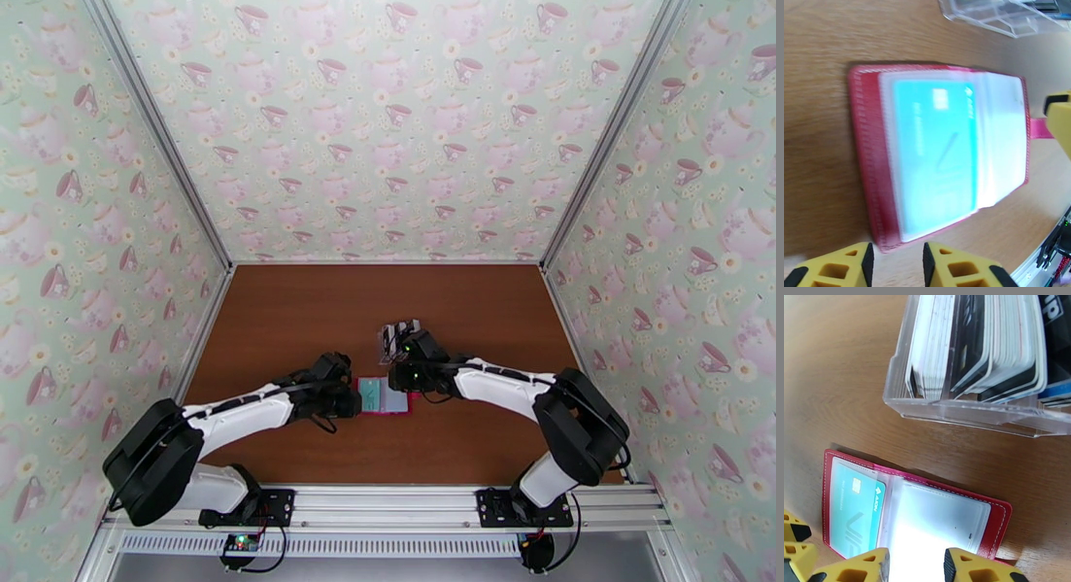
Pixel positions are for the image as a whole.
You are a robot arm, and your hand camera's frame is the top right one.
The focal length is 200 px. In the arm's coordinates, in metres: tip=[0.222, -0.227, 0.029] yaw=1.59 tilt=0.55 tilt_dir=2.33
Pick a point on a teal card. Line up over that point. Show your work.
Teal card: pixel (933, 151)
Where the gripper would land: (894, 231)
Error right in the image ≈ 0.022 m
Error up in the image ≈ 0.046 m
Image right, in the arm's axes = (cos(yaw), sin(yaw)) = (cos(1.59), sin(1.59)) = (-0.019, 1.000)
Image up, in the arm's axes = (-sin(yaw), cos(yaw)) = (-1.000, -0.019)
Move = error right · image right + error up · image up = 0.022 · (-0.019, 1.000) + 0.046 · (-1.000, -0.019) = (-0.046, 0.021) m
Goal = tip + move = (0.222, -0.227) + (-0.046, 0.021) = (0.176, -0.206) m
Length of the move = √((-0.046)² + 0.021²) = 0.051 m
Lined up to begin with (within 0.02 m)? 0.051 ≥ 0.02, so no
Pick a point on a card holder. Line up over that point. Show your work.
Card holder: pixel (863, 156)
Where the gripper would land: (894, 231)
Error right in the image ≈ -0.016 m
Error up in the image ≈ 0.044 m
Image right, in the arm's axes = (cos(yaw), sin(yaw)) = (cos(1.59), sin(1.59)) = (-0.019, 1.000)
Image up, in the arm's axes = (-sin(yaw), cos(yaw)) = (-1.000, -0.019)
Move = error right · image right + error up · image up = -0.016 · (-0.019, 1.000) + 0.044 · (-1.000, -0.019) = (-0.044, -0.017) m
Goal = tip + move = (0.222, -0.227) + (-0.044, -0.017) = (0.178, -0.244) m
Length of the move = √((-0.044)² + (-0.017)²) = 0.047 m
Lined up to begin with (within 0.02 m)? 0.047 ≥ 0.02, so no
